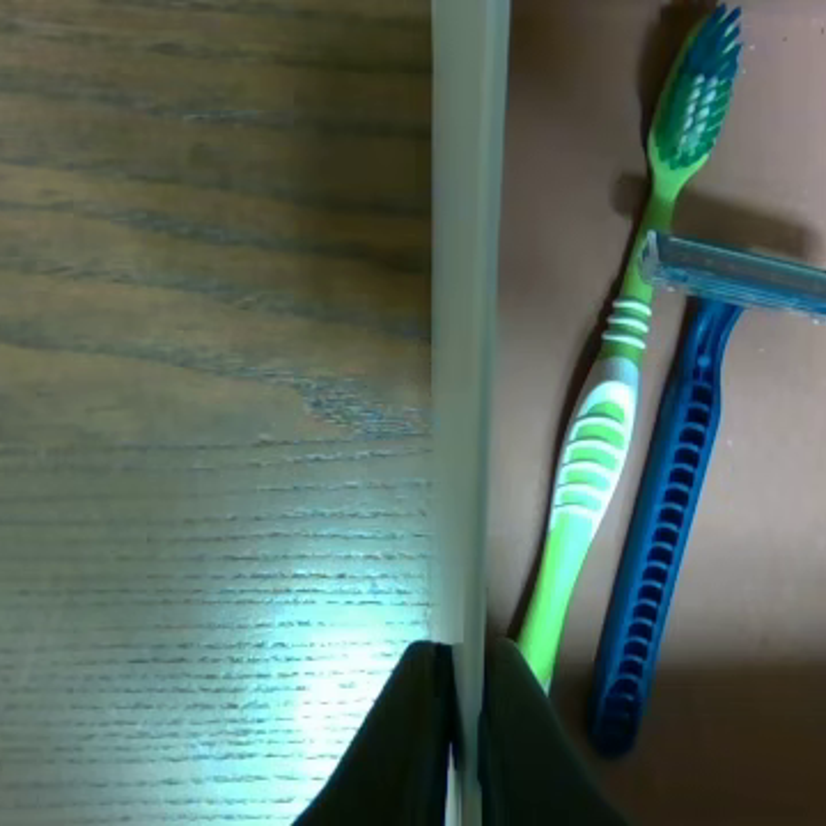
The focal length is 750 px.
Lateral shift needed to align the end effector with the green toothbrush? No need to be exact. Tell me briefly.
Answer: Something like 2 inches to the right.
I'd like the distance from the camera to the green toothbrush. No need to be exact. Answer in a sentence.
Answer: I'd say 6 inches.
